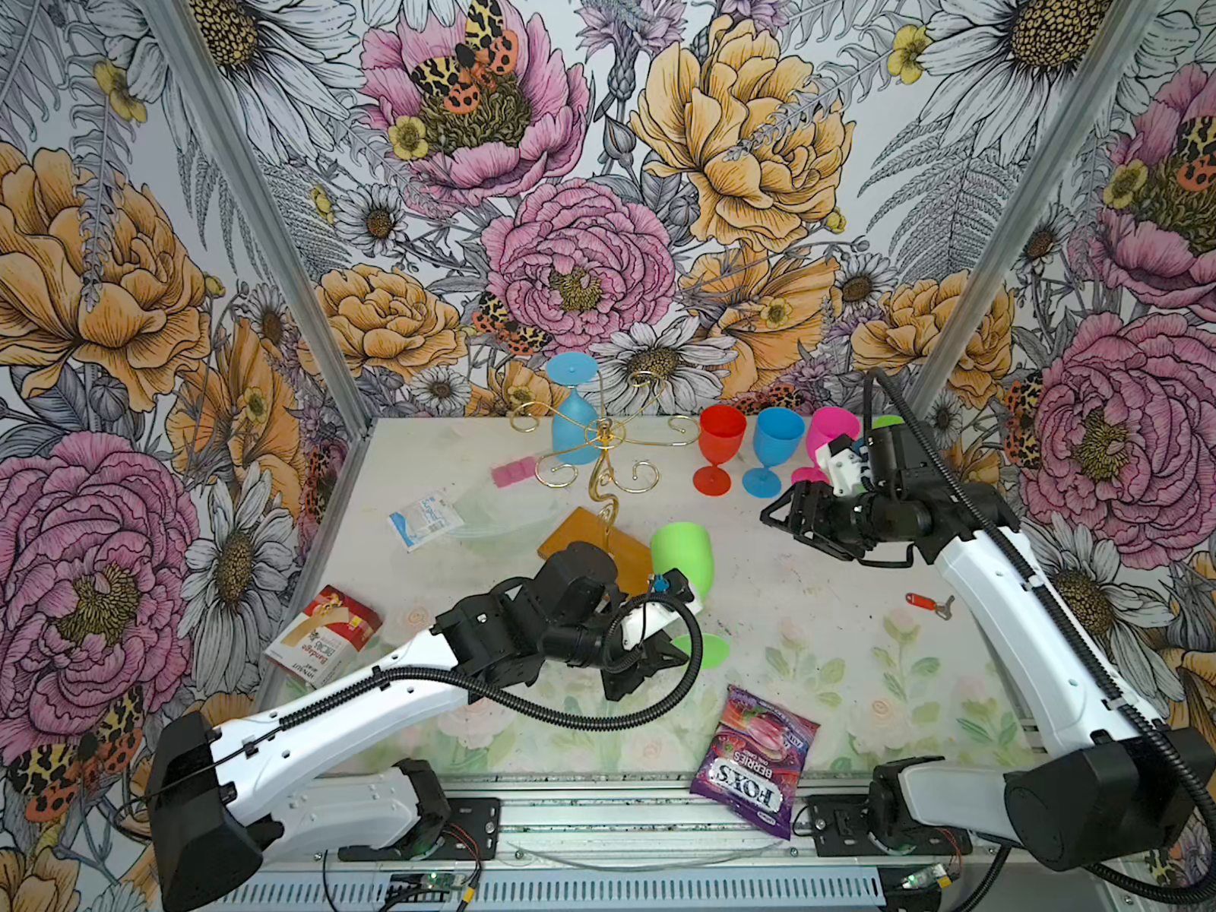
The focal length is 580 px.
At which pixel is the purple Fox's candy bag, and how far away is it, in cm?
(752, 765), 78.6 cm
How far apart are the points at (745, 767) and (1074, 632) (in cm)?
46.9
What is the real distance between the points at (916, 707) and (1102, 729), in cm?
50.9
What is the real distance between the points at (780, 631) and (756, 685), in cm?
10.3
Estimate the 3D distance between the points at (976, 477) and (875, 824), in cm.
65.3
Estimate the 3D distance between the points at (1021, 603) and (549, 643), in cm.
41.0
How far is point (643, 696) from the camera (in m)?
0.87
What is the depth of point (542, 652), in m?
0.54
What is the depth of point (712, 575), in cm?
74.3
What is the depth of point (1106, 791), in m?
0.39
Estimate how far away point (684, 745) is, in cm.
82.7
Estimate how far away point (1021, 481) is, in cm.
95.7
